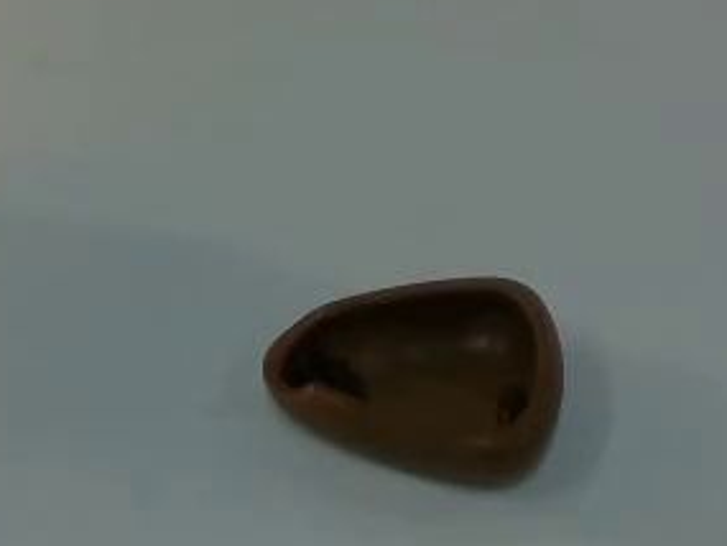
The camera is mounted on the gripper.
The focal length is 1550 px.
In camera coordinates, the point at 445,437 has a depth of 46.6 cm.
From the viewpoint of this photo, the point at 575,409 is 49.8 cm away.
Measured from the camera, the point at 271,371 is 49.4 cm away.
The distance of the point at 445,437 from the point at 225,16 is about 25.8 cm.
